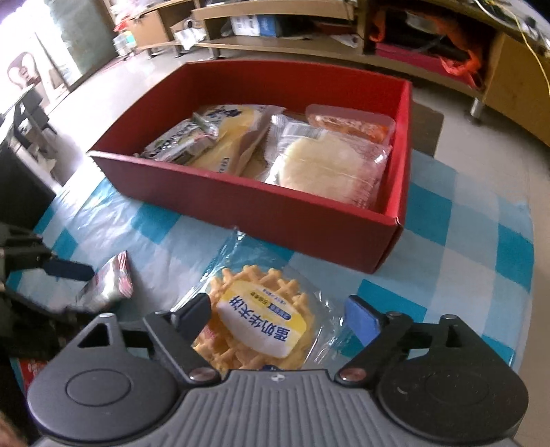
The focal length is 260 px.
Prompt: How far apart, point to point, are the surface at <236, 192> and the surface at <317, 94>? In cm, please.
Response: 17.7 centimetres

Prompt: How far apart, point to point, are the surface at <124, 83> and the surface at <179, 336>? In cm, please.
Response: 174.6 centimetres

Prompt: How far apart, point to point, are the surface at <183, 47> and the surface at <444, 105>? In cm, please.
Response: 140.1 centimetres

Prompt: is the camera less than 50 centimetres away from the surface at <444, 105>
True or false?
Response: false

